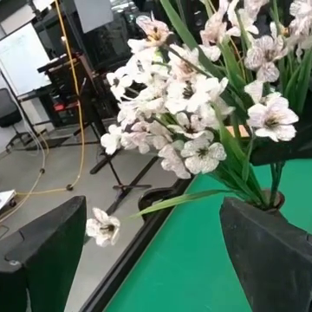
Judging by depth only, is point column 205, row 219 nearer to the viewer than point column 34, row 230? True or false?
False.

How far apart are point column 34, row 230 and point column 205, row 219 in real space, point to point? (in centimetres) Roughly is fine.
45 cm.

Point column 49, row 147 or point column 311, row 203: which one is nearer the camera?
Point column 311, row 203.

